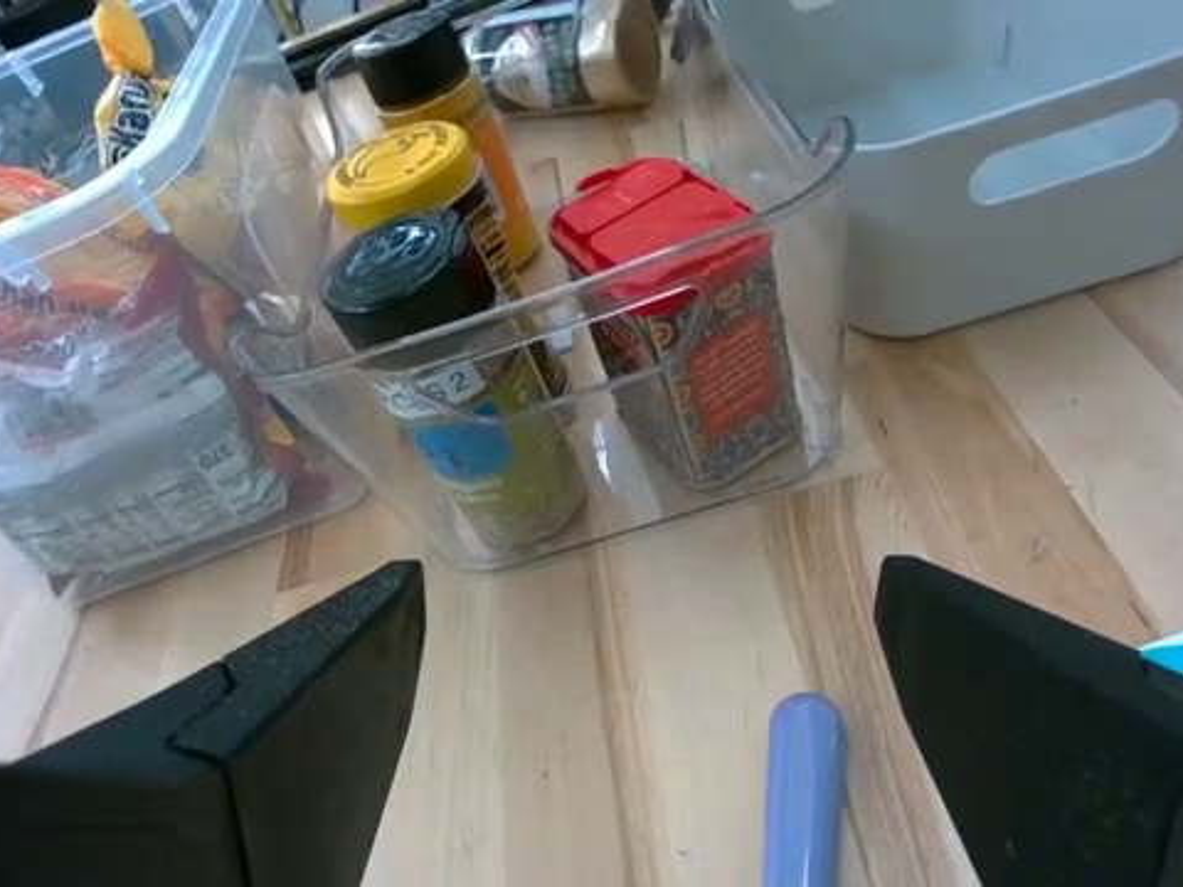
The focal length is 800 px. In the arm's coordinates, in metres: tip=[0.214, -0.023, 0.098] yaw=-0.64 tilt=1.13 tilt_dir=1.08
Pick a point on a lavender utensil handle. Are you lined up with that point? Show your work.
Lavender utensil handle: pixel (807, 765)
Spot straight below the gripper: (763, 840)
Gap right in the image ≈ 0.013 m
Gap up in the image ≈ 0.015 m
Image right, in the arm's axes = (cos(yaw), sin(yaw)) = (cos(-0.64), sin(-0.64)) = (0.802, -0.597)
Image up, in the arm's axes = (-sin(yaw), cos(yaw)) = (0.597, 0.802)
Move = gap right × image right + gap up × image up = 0.013 × (0.802, -0.597) + 0.015 × (0.597, 0.802) = (0.019, 0.004) m
Target = tip + move = (0.214, -0.023) + (0.019, 0.004) = (0.233, -0.019) m
Length of the move = √(0.019² + 0.004²) = 0.019 m
Lined up (within 0.02 m)? 0.019 < 0.02, so yes
